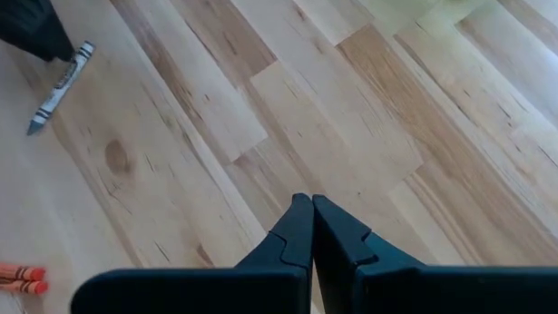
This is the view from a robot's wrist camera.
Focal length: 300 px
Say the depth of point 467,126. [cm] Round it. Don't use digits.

Twenty-two centimetres

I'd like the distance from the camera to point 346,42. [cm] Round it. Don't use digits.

Twenty-four centimetres

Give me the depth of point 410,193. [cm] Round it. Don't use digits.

Twenty-one centimetres

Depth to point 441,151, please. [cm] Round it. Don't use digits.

Twenty-two centimetres

